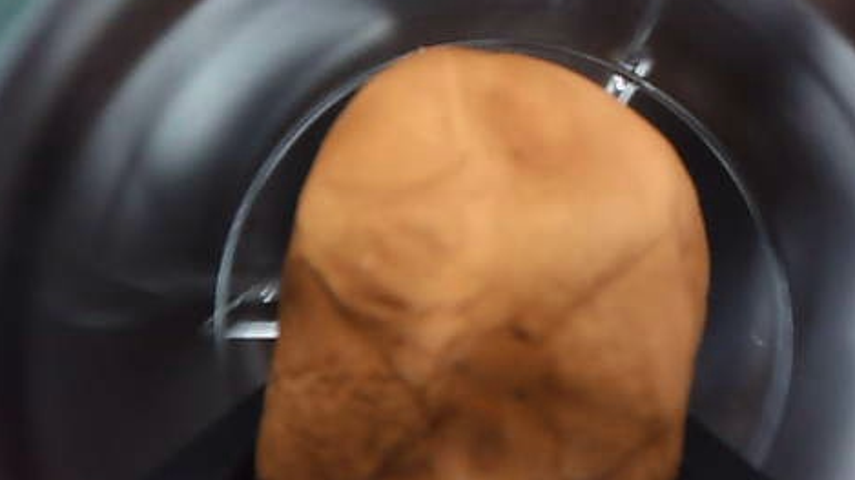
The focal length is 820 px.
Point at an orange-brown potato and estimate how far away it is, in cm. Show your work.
Pixel: (496, 269)
Edge pixels: (281, 332), (688, 394)
Size in the image = sqrt((688 - 281)**2 + (394 - 332)**2) = 412 px
True size ~ 4.1 cm
Depth = focal length * true size / size in the image = 820 * 4.1 / 412 = 8.2 cm
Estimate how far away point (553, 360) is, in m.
0.078
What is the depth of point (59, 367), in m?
0.130
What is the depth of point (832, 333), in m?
0.166
